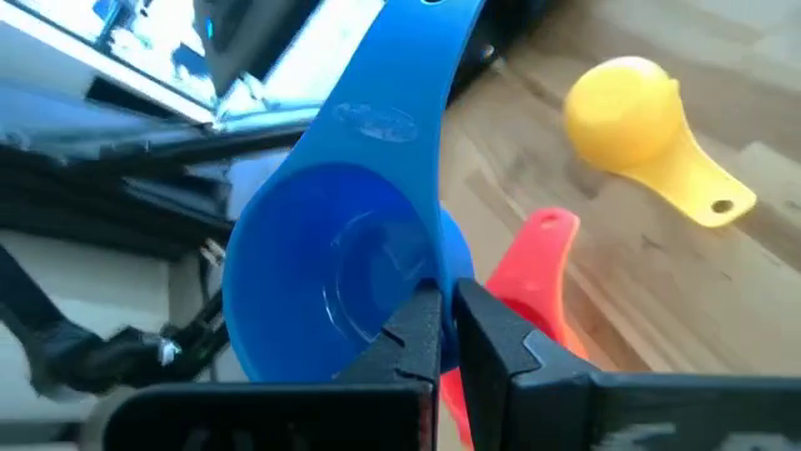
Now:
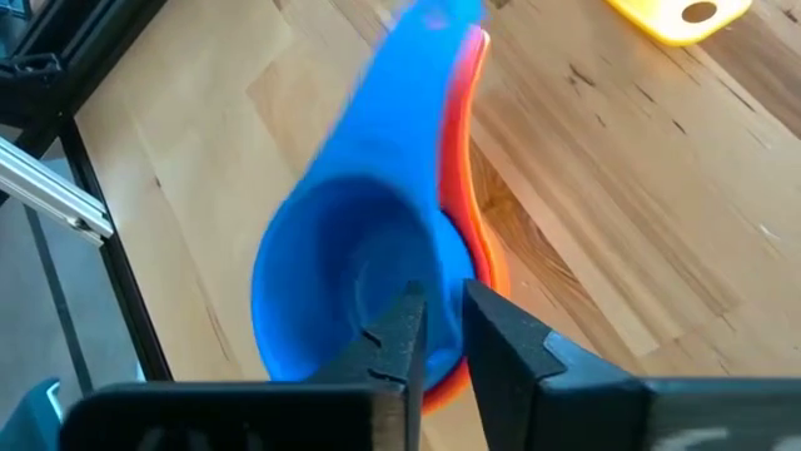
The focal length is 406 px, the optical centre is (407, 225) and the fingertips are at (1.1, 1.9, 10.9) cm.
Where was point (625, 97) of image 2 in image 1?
[684, 257]
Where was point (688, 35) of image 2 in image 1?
[716, 222]
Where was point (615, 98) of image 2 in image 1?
[677, 258]
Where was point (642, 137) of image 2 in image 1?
[699, 282]
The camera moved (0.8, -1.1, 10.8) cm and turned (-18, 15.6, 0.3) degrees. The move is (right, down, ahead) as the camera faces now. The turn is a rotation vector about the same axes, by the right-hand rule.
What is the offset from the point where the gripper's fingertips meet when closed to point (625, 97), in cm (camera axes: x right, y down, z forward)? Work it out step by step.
Match in image 1: (684, 257)
Lens distortion: small
Without the rotation = (684, 257) rotated by (18, -15.6, -0.3) degrees = (548, 130)
Shift in x = 548 - 625 = -77 px
Pixels from centre = 548 - 407 = 141 px
Depth = (focal length · move right - pixels from centre · move ahead) / shift = (406 · 0.8 - 141 · 10.8) / (-77) = (324.8 - 1522.8) / (-77) = -1198 / (-77) = 15.6 cm
Right of the camera = (x - centre x) · depth / focal length = (625 - 407) · 15.6 / 406 = 8.4 cm
Down from the camera = (y - centre y) · depth / focal length = (97 - 225) · 15.6 / 406 = -4.9 cm
From the fingertips = (right, down, depth) - fingertips = (8.4, -4.9, 15.6) - (1.1, 1.9, 10.9) = (7.3, -6.8, 4.7) cm
Would closing now pinch that exact spot? no
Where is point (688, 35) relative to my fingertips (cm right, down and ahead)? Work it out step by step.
Match in image 1: (716, 222)
Lens distortion: small
Without the rotation = (716, 222) rotated by (18, -15.6, -0.3) degrees = (578, 98)
Shift in x = 578 - 688 = -110 px
Pixels from centre = 578 - 407 = 171 px
Depth = (focal length · move right - pixels from centre · move ahead) / shift = (406 · 0.8 - 171 · 10.8) / (-110) = (324.8 - 1846.8) / (-110) = -1522 / (-110) = 13.8 cm
Right of the camera ≈ 9.7 cm
Down from the camera ≈ -6.5 cm
From the fingertips = (right, down, depth) - fingertips = (9.7, -6.5, 13.8) - (1.1, 1.9, 10.9) = (8.6, -8.4, 2.9) cm
Would closing now pinch that exact spot? no
